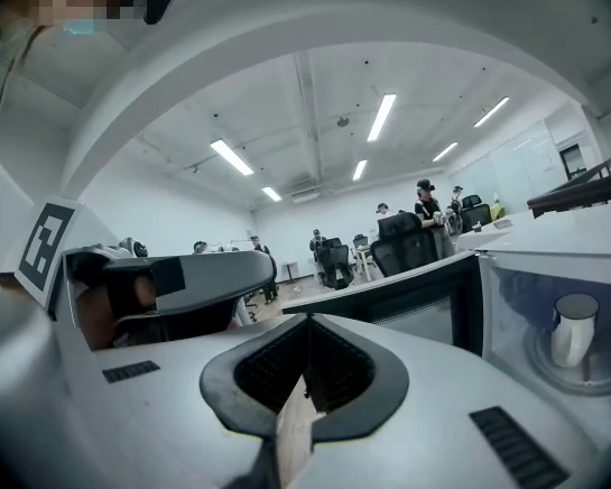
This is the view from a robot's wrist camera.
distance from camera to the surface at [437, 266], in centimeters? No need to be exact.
23
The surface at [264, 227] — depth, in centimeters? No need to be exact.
525
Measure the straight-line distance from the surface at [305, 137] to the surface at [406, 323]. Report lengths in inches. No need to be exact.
151
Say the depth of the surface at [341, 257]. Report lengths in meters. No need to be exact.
2.66
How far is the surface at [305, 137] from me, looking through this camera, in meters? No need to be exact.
3.22
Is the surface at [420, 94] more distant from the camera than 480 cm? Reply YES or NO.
NO
